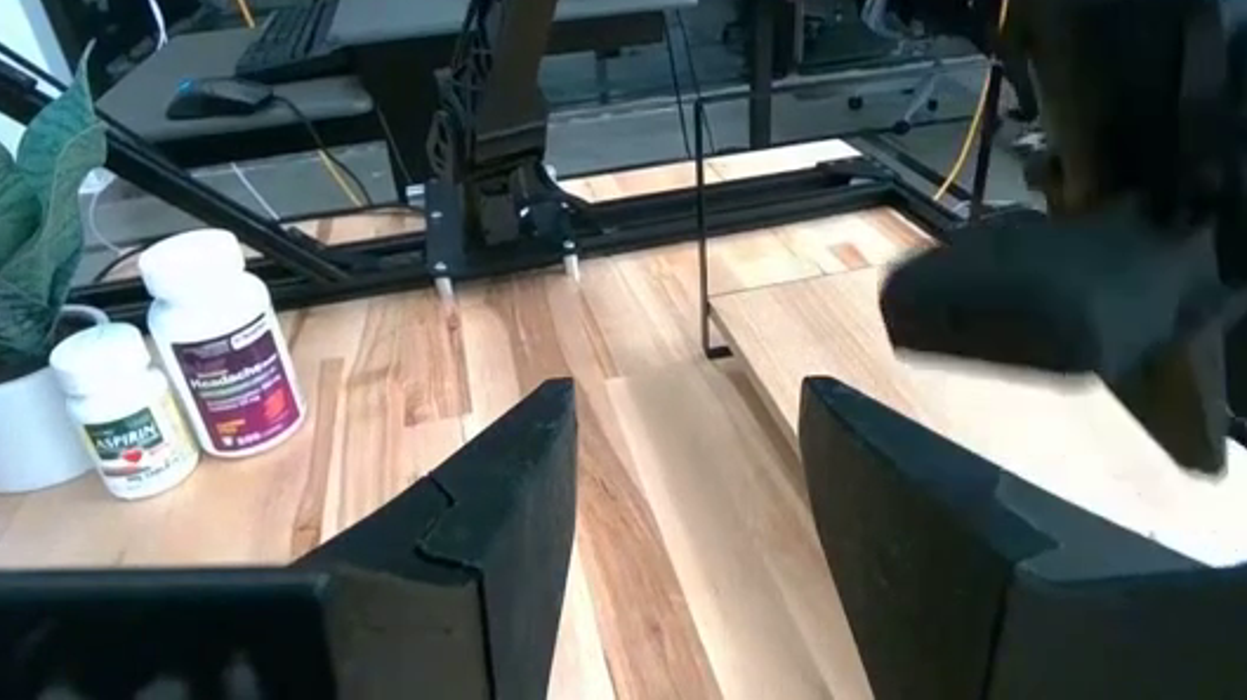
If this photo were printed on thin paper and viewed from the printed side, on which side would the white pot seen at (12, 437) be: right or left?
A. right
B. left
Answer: B
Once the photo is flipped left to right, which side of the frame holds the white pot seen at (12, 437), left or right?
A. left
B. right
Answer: B
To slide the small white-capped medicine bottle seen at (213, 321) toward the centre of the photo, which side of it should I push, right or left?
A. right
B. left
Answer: B
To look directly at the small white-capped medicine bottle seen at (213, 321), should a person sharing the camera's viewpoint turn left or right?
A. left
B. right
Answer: A
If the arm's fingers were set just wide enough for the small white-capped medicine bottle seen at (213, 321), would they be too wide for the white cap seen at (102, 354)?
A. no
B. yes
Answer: B
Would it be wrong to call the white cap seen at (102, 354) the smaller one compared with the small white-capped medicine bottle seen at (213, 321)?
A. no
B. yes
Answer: A
